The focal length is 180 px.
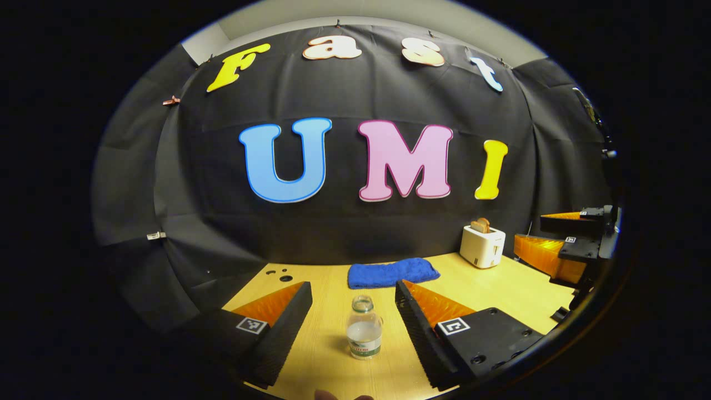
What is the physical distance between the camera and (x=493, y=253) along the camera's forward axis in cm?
53.4

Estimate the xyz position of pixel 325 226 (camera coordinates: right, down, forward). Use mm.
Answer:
(-117, 90, 618)

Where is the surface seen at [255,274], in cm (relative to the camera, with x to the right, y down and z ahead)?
(-44.7, 34.7, 62.3)

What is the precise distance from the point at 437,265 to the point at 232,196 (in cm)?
87.2

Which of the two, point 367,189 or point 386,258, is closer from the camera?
point 367,189

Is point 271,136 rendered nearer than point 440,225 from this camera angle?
Yes

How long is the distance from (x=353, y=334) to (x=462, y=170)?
0.688 metres

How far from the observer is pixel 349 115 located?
0.517 meters

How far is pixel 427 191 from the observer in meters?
0.610

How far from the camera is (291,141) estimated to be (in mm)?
515

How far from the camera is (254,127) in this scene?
1.579ft

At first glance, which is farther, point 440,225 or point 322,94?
point 440,225

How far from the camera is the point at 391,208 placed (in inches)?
24.38

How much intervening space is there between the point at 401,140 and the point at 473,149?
0.320 m

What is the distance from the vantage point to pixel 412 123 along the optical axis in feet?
1.777

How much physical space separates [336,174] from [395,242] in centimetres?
36.9

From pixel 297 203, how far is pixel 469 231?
70.1 cm

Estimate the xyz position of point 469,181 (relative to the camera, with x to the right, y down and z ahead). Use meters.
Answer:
(0.443, -0.099, 0.624)

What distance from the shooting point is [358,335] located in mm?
213

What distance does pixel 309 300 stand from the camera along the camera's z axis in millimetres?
135

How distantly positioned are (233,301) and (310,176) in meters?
0.557
